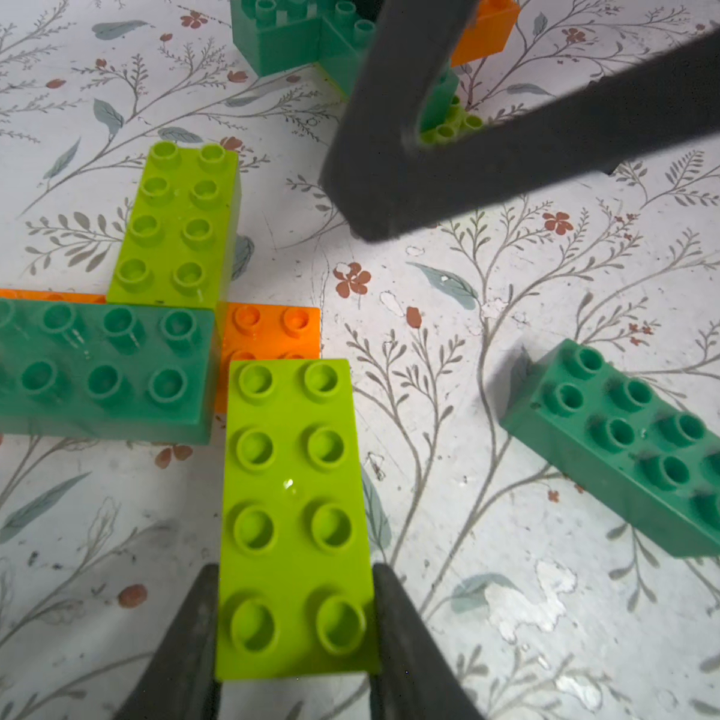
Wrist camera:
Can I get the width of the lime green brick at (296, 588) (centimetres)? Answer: 3.0
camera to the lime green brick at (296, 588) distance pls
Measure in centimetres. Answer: 7.9
